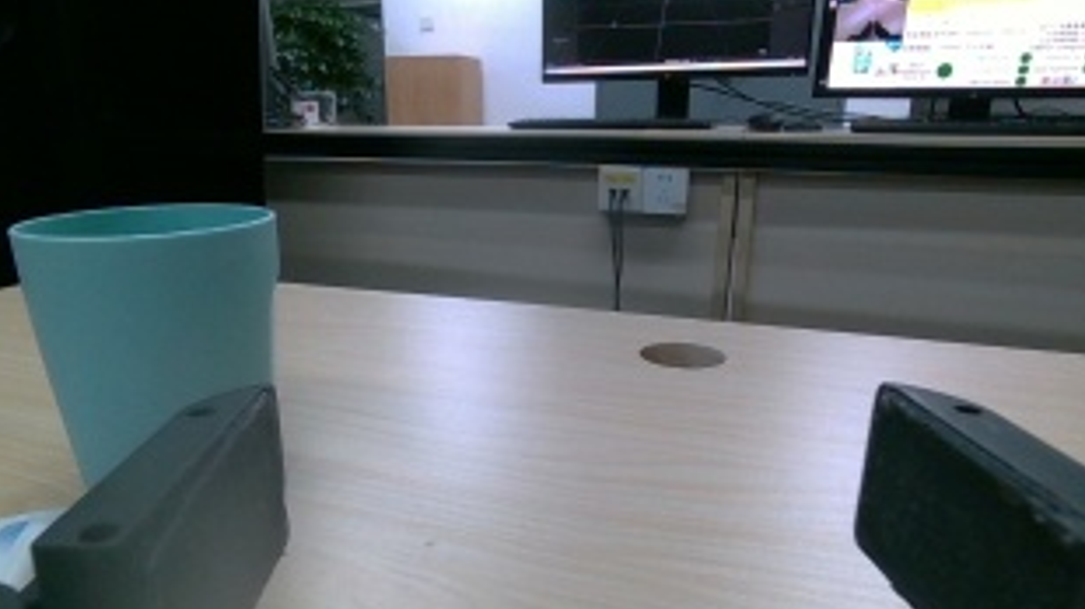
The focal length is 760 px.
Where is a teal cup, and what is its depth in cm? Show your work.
Position in the image: (148, 278)
Endpoints: (44, 357), (270, 295)
Apparent size = sqrt((270 - 44)^2 + (357 - 295)^2) = 234 px
Actual size: about 7.4 cm
Distance from the camera = focal length * actual size / apparent size = 760 * 7.4 / 234 = 24.0 cm
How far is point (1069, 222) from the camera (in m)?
1.233
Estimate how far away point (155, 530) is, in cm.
6.5
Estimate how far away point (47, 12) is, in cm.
106.9
